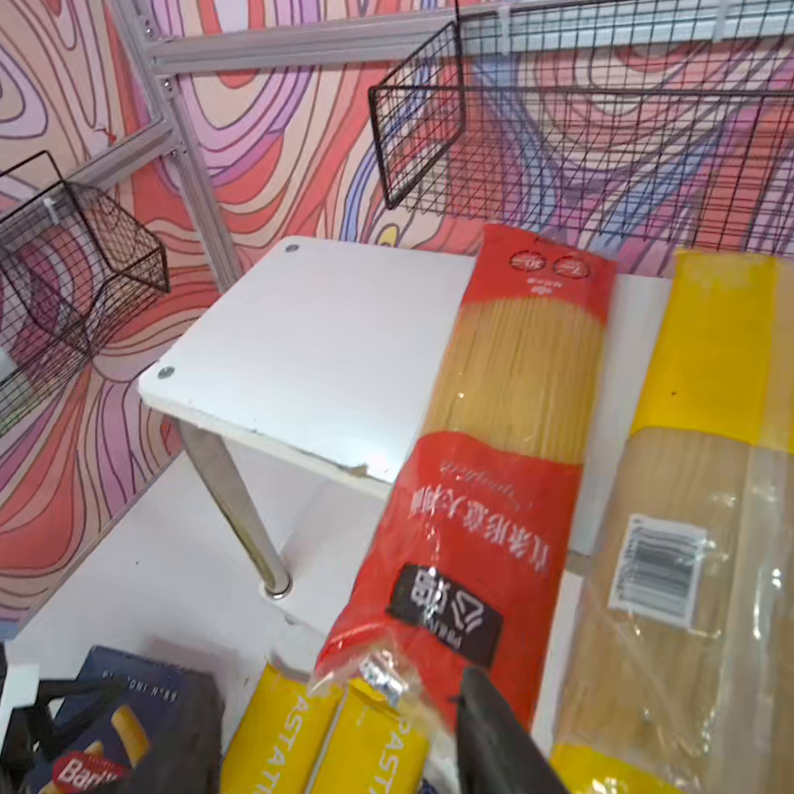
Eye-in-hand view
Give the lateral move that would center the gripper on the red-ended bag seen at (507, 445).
Right 8.2 centimeters.
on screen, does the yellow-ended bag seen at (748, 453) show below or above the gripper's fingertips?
Above.
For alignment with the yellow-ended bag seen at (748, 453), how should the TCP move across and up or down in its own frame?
Right 16.5 centimeters and down 2.7 centimeters.
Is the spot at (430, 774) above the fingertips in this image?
No.
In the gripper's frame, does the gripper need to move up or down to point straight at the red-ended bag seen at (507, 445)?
Down.
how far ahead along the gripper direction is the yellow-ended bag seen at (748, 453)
11.3 centimeters.
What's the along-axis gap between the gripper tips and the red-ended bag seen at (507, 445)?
14.1 centimeters.
